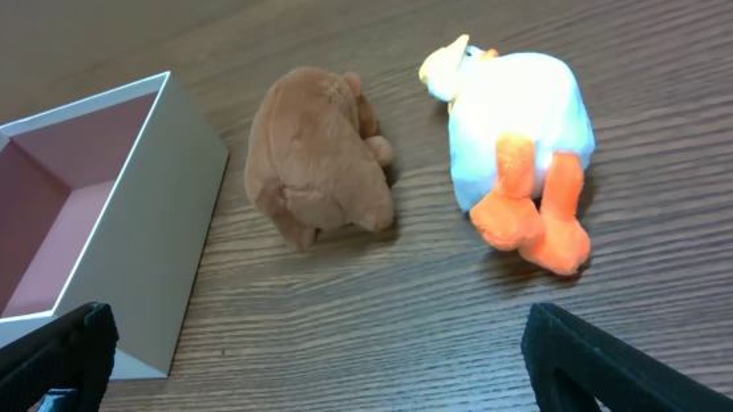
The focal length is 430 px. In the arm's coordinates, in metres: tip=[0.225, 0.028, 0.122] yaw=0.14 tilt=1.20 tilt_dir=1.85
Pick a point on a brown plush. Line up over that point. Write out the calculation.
Brown plush: at (319, 153)
Going straight down, the gripper lands: below the picture
Gap right in the picture ≈ -0.023 m
Gap up in the picture ≈ 0.126 m
Picture right, in the arm's axes = (cos(yaw), sin(yaw)) = (cos(0.14), sin(0.14)) = (0.990, 0.140)
Picture up, in the arm's axes = (-sin(yaw), cos(yaw)) = (-0.140, 0.990)
Move = gap right × picture right + gap up × picture up = -0.023 × (0.990, 0.140) + 0.126 × (-0.140, 0.990) = (-0.040, 0.122) m
Goal = tip + move = (0.225, 0.028) + (-0.040, 0.122) = (0.185, 0.150) m
Distance to move = √((-0.040)² + 0.122²) = 0.128 m
Lined up to begin with (within 0.02 m)? 0.128 ≥ 0.02, so no
